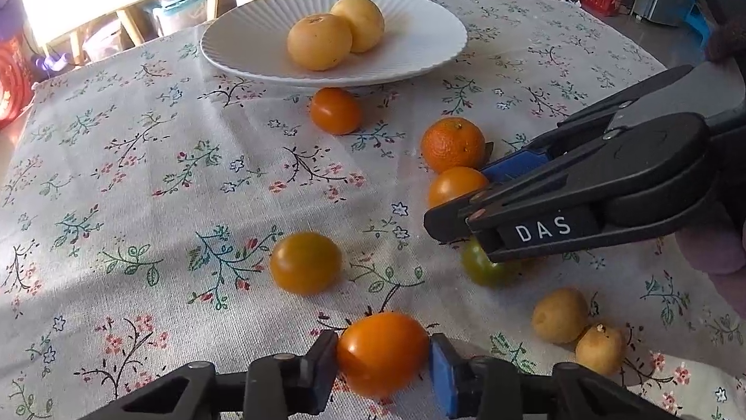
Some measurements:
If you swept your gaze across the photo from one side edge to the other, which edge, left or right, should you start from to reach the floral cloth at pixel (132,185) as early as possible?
left
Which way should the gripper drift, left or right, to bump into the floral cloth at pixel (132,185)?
left
